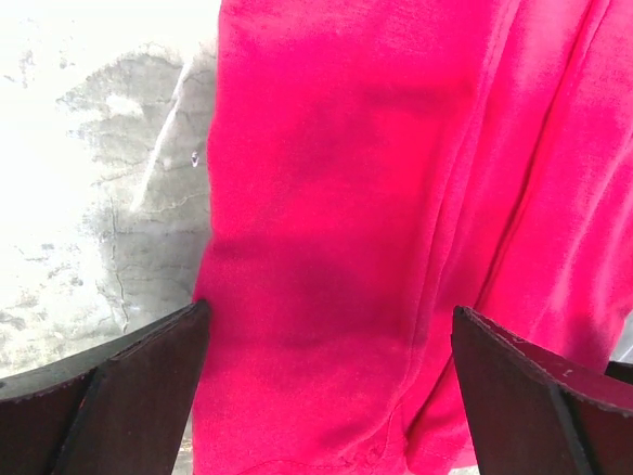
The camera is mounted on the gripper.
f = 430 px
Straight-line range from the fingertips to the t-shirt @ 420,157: 62 millimeters.
